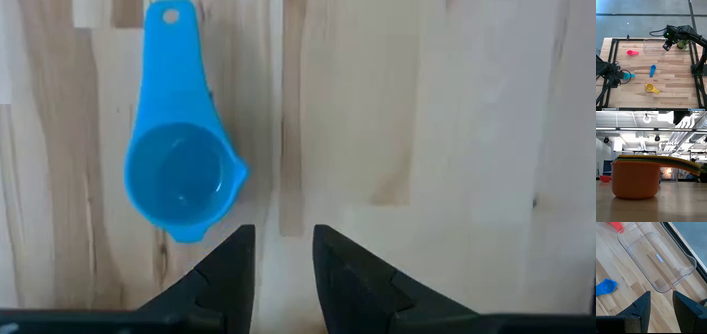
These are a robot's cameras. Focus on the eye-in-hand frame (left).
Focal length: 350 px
In this image, the teal measuring cup at column 178, row 178 sits on the gripper's left.
The remaining forward travel before the fingers are even with the teal measuring cup at column 178, row 178 is 11.5 cm.
